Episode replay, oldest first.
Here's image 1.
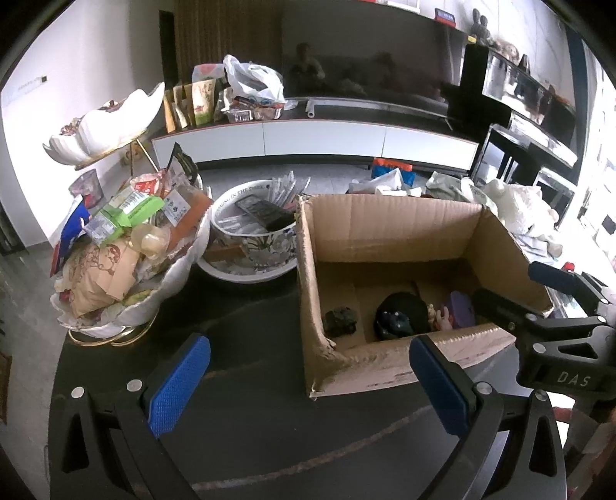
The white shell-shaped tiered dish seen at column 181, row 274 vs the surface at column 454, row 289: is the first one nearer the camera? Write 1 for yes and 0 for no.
1
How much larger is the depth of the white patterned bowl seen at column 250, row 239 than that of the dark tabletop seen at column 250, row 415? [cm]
About 7.9cm.
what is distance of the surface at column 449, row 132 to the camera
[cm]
About 109.7cm.
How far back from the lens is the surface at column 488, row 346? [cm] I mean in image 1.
About 15.1cm.
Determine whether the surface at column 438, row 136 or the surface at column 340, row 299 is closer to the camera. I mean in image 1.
The surface at column 340, row 299.
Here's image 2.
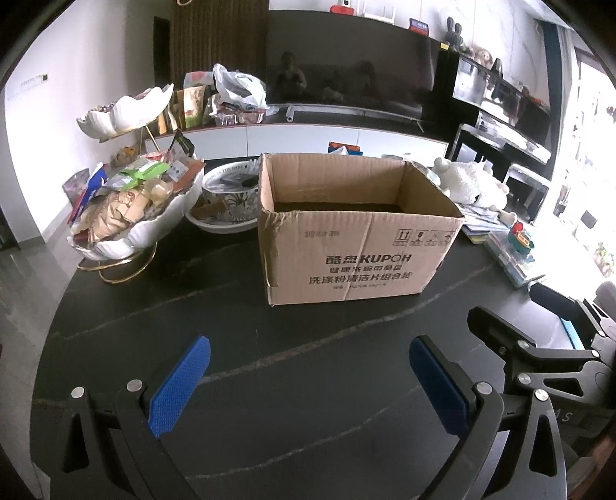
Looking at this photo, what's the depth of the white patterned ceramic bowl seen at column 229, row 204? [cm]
About 38.9cm.
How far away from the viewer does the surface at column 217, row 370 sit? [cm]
About 24.6cm.
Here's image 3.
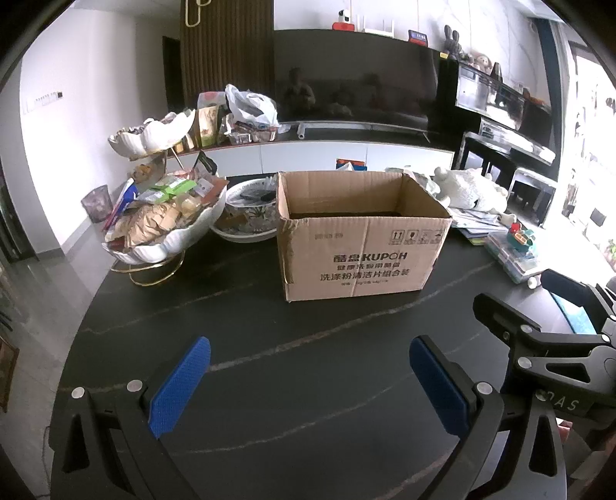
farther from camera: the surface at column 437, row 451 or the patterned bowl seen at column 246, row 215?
The patterned bowl seen at column 246, row 215.
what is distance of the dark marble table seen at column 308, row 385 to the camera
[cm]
About 27.0cm.
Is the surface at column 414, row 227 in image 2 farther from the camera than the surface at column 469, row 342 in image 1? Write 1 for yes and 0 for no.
1
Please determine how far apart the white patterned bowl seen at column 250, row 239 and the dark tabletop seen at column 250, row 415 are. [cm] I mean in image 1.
About 21.2cm.
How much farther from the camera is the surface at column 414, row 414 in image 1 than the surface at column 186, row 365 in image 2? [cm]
13.2cm.
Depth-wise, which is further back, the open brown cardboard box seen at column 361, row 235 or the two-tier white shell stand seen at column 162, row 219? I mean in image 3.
The two-tier white shell stand.
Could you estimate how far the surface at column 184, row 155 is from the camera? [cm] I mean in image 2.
About 35.5cm.
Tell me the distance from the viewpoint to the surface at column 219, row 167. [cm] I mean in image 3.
About 131.6cm.
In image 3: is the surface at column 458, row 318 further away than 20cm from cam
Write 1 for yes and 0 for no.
1
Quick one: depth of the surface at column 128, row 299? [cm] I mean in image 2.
About 29.8cm.
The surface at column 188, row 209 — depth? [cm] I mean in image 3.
About 37.0cm.
